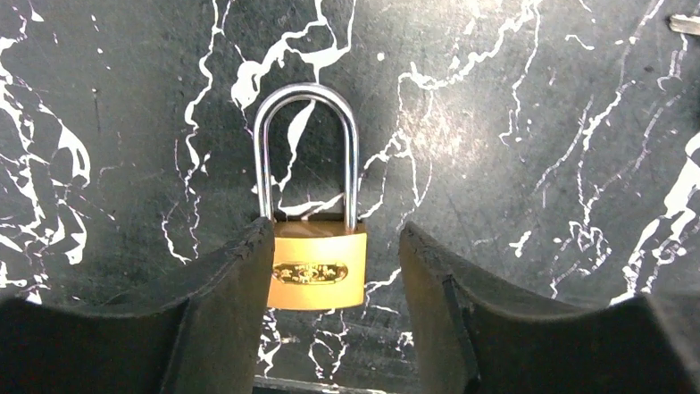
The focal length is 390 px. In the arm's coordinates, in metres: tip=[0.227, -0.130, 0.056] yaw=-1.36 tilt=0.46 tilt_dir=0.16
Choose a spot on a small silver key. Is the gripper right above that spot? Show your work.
Small silver key: pixel (691, 25)
Going straight down, the gripper lands at: (334, 184)
Offset right in the picture ~ 0.145 m
Offset up in the picture ~ 0.072 m
Picture right, in the arm's axes = (cos(yaw), sin(yaw)) = (cos(-1.36), sin(-1.36)) = (0.209, -0.978)
Picture up, in the arm's axes = (-sin(yaw), cos(yaw)) = (0.978, 0.209)
Move = offset right * picture right + offset up * picture up = 0.145 * (0.209, -0.978) + 0.072 * (0.978, 0.209) = (0.101, -0.127) m
Goal = tip + move = (0.227, -0.130) + (0.101, -0.127) = (0.328, -0.257) m
Distance to move = sqrt(0.101**2 + (-0.127)**2) = 0.162 m
Lined up (within 0.02 m)? 0.162 >= 0.02, so no
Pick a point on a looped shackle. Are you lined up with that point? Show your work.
Looped shackle: pixel (304, 90)
Going straight down, the gripper lands at: (334, 184)
Offset right in the picture ~ -0.013 m
Offset up in the picture ~ 0.047 m
Picture right, in the arm's axes = (cos(yaw), sin(yaw)) = (cos(-1.36), sin(-1.36)) = (0.209, -0.978)
Picture up, in the arm's axes = (-sin(yaw), cos(yaw)) = (0.978, 0.209)
Move = offset right * picture right + offset up * picture up = -0.013 * (0.209, -0.978) + 0.047 * (0.978, 0.209) = (0.043, 0.023) m
Goal = tip + move = (0.227, -0.130) + (0.043, 0.023) = (0.270, -0.107) m
Distance to move = sqrt(0.043**2 + 0.023**2) = 0.049 m
Lined up (within 0.02 m)? 0.049 >= 0.02, so no
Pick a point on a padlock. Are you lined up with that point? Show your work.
Padlock: pixel (320, 247)
Going straight down, the gripper lands at: (334, 184)
Offset right in the picture ~ -0.007 m
Offset up in the picture ~ -0.026 m
Picture right, in the arm's axes = (cos(yaw), sin(yaw)) = (cos(-1.36), sin(-1.36)) = (0.209, -0.978)
Picture up, in the arm's axes = (-sin(yaw), cos(yaw)) = (0.978, 0.209)
Move = offset right * picture right + offset up * picture up = -0.007 * (0.209, -0.978) + (-0.026) * (0.978, 0.209) = (-0.027, 0.001) m
Goal = tip + move = (0.227, -0.130) + (-0.027, 0.001) = (0.200, -0.129) m
Distance to move = sqrt((-0.027)**2 + 0.001**2) = 0.027 m
Lined up (within 0.02 m)? 0.027 >= 0.02, so no
